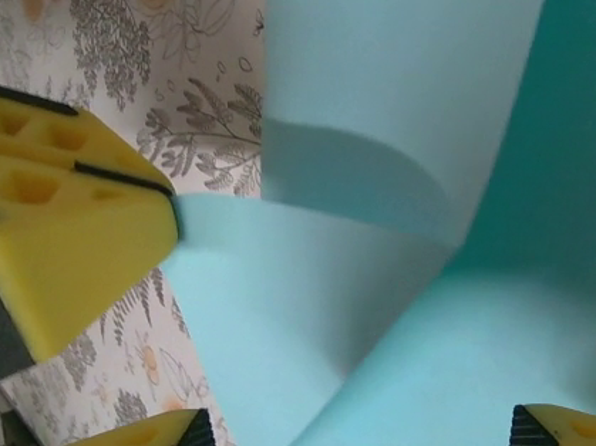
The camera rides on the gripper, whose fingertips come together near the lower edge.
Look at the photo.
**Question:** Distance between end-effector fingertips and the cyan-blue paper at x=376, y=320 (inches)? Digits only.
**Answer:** 1.5

